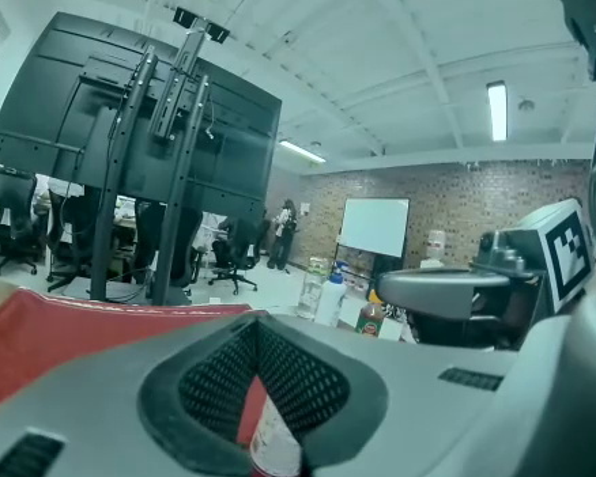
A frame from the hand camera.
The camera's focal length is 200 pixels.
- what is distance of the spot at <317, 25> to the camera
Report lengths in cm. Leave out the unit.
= 147.3
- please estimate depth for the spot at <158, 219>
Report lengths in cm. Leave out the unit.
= 131.2
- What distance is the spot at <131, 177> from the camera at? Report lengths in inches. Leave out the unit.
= 21.7
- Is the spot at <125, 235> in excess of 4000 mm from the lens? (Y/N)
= N
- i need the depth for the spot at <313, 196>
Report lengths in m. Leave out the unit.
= 5.639
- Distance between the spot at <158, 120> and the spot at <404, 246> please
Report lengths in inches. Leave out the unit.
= 140.2
